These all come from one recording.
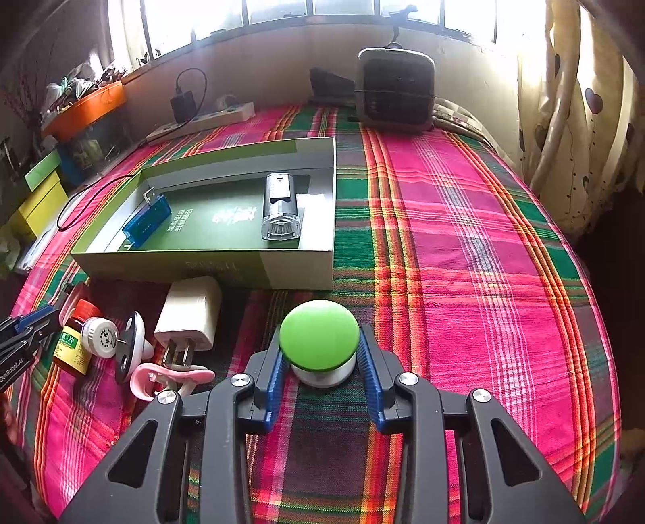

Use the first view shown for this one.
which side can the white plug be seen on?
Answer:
left
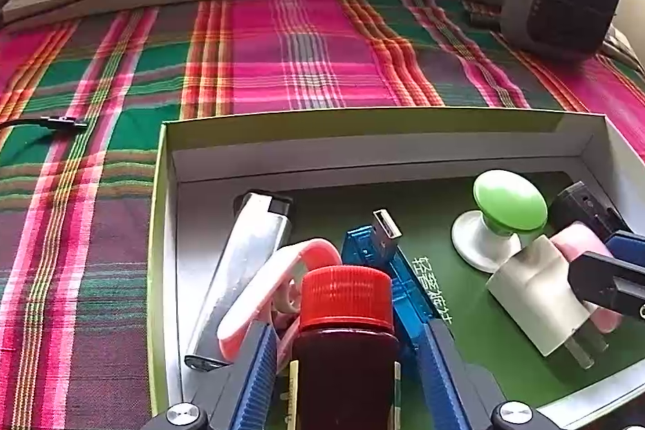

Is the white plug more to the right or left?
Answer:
right
